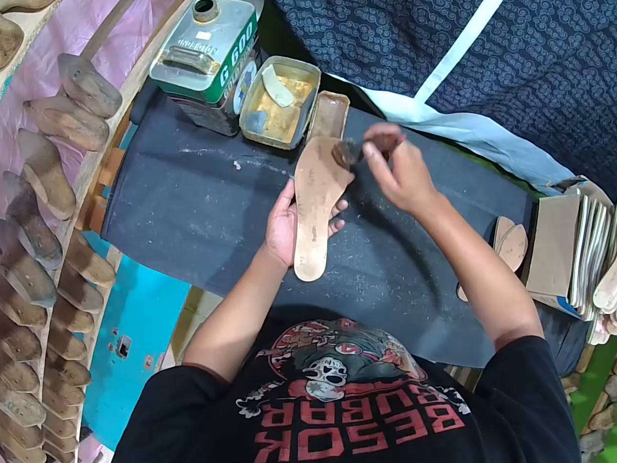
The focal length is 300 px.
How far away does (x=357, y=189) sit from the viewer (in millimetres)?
635

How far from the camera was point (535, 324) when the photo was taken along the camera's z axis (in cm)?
29.9

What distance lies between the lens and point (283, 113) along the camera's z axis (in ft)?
1.858

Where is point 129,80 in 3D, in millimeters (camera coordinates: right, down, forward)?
(-298, -252, 384)

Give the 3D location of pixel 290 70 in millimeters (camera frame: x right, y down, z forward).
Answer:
(-35, -331, 551)

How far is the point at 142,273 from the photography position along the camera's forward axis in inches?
31.20

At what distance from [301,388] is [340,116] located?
0.496m

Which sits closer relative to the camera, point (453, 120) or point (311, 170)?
point (311, 170)

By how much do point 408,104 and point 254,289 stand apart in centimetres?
56.2

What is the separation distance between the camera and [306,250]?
0.468 metres

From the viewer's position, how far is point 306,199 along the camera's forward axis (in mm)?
464

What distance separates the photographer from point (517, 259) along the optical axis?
577mm

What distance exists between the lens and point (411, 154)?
34.9 cm

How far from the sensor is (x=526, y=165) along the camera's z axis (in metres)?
0.775

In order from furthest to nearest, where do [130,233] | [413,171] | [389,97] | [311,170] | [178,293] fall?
[178,293], [389,97], [130,233], [311,170], [413,171]

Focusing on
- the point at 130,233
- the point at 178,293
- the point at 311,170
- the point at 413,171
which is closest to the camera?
the point at 413,171

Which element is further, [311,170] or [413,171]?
[311,170]

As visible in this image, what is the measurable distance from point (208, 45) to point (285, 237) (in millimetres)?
314

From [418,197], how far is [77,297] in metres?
0.675

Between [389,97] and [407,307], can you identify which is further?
[389,97]

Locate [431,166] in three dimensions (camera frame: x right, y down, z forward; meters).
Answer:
(0.263, -0.136, 0.587)

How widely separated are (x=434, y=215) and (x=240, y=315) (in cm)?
31.5

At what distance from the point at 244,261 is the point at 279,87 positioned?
35.9 centimetres
